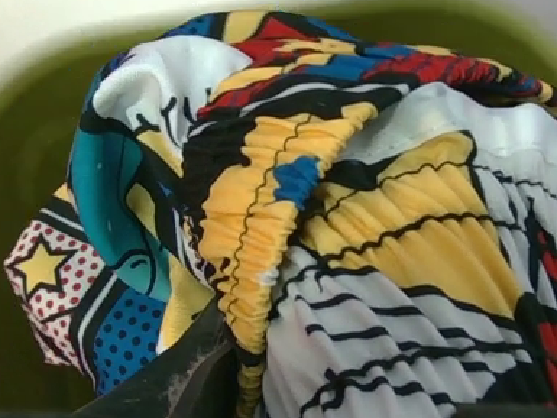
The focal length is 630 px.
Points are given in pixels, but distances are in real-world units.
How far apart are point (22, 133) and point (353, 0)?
16.4 centimetres

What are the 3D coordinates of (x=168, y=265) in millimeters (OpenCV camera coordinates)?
(-26, 13, 148)

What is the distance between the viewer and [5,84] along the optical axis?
0.896ft

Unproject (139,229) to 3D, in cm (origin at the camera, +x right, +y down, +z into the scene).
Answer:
(-3.3, 0.5, 14.7)

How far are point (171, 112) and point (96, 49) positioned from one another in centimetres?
16.8

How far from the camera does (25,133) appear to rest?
0.297m

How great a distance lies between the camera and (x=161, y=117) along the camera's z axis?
13.0cm

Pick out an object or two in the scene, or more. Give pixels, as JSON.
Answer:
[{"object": "multicolour patterned shorts", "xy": [372, 217]}]

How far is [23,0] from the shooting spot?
477 millimetres

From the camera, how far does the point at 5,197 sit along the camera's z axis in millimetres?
294

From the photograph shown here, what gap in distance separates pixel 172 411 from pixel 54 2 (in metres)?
0.466

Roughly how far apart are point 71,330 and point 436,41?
218mm

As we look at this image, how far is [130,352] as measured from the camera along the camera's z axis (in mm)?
149

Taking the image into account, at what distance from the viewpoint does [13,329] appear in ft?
0.951

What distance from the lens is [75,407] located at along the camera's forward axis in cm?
33.1
